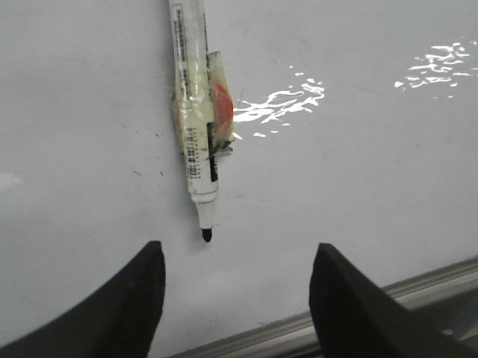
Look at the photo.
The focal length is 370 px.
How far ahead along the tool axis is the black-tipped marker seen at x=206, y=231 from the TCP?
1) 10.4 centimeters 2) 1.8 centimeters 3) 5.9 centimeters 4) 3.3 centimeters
3
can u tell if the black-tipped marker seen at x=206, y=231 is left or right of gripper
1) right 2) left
2
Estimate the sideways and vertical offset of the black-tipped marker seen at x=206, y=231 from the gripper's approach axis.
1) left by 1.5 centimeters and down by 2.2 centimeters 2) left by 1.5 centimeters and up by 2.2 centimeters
1
